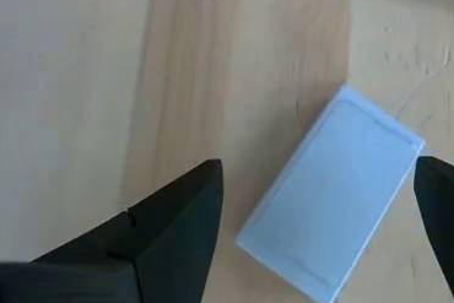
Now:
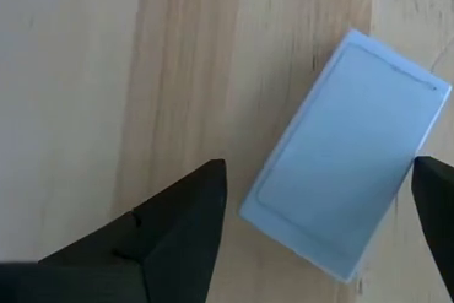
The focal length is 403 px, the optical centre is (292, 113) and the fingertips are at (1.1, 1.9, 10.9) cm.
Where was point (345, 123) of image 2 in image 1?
[331, 165]
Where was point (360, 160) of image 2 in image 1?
[344, 198]
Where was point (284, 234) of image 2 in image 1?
[273, 261]
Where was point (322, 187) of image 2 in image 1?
[311, 221]
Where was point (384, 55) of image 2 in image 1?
[368, 110]
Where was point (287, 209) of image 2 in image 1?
[279, 239]
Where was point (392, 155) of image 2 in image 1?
[372, 194]
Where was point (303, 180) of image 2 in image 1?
[294, 215]
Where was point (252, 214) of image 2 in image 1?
[245, 242]
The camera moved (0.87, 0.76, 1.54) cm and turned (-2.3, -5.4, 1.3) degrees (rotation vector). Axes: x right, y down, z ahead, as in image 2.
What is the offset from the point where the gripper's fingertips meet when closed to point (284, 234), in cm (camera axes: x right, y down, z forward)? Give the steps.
Match in image 1: (273, 261)
Lens distortion: small
Without the rotation = (273, 261) rotated by (2.3, 5.4, -1.3) degrees = (314, 243)
Parallax in x = 314 - 284 = 30 px
Pixels from centre = 314 - 292 = 22 px
Depth = (focal length * move right - pixels from centre * move ahead) / parallax = (403 * 0.87 - 22 * 1.54) / 30 = (350.61 - 33.88) / 30 = 316.73 / 30 = 10.6 cm
Right of the camera = (x - centre x) * depth / focal length = (284 - 292) * 10.6 / 403 = -0.2 cm
Down from the camera = (y - centre y) * depth / focal length = (234 - 113) * 10.6 / 403 = 3.2 cm
From the fingertips = (right, down, depth) - fingertips = (-0.2, 3.2, 10.6) - (1.1, 1.9, 10.9) = (-1.3, 1.3, -0.3) cm
Would closing now pinch that exact spot? maybe
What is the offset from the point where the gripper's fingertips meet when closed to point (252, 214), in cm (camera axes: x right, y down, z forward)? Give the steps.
Match in image 1: (245, 242)
Lens distortion: small
Without the rotation = (245, 242) rotated by (2.3, 5.4, -1.3) degrees = (286, 224)
Parallax in x = 286 - 252 = 34 px
Pixels from centre = 286 - 292 = -6 px
Depth = (focal length * move right - pixels from centre * move ahead) / parallax = (403 * 0.87 - (-6) * 1.54) / 34 = (350.61 - (-9.24)) / 34 = 359.85 / 34 = 10.6 cm
Right of the camera = (x - centre x) * depth / focal length = (252 - 292) * 10.6 / 403 = -1.1 cm
Down from the camera = (y - centre y) * depth / focal length = (214 - 113) * 10.6 / 403 = 2.7 cm
From the fingertips = (right, down, depth) - fingertips = (-1.1, 2.7, 10.6) - (1.1, 1.9, 10.9) = (-2.2, 0.8, -0.3) cm
Would closing now pinch that exact spot? maybe
